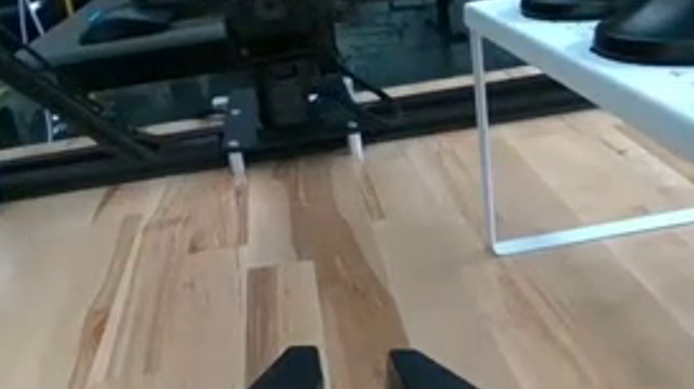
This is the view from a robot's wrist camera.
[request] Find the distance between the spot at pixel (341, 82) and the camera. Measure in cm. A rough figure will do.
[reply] 78 cm
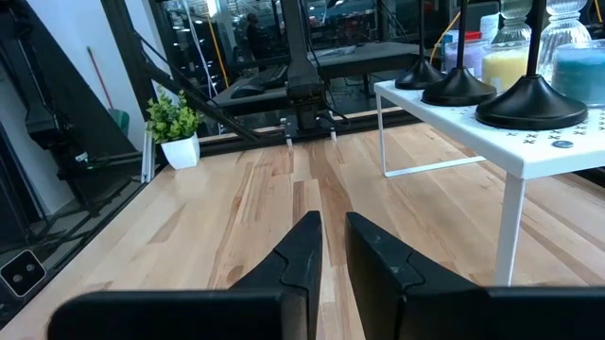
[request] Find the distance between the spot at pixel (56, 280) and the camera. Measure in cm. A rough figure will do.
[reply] 40 cm
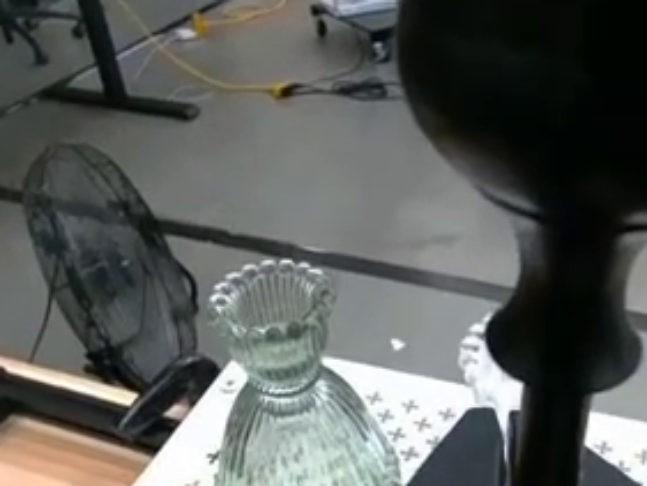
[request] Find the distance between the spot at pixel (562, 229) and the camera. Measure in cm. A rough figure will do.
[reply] 6 cm
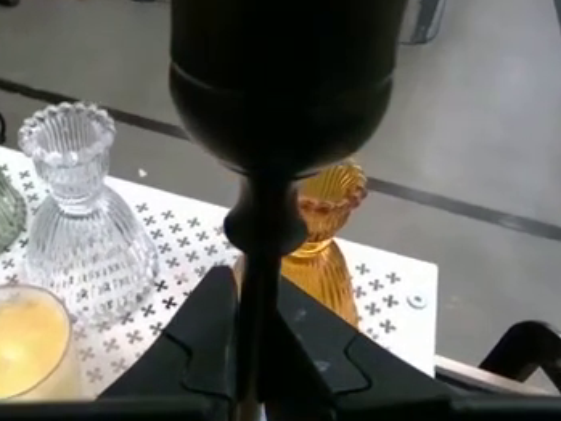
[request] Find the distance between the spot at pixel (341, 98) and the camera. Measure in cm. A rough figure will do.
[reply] 7 cm
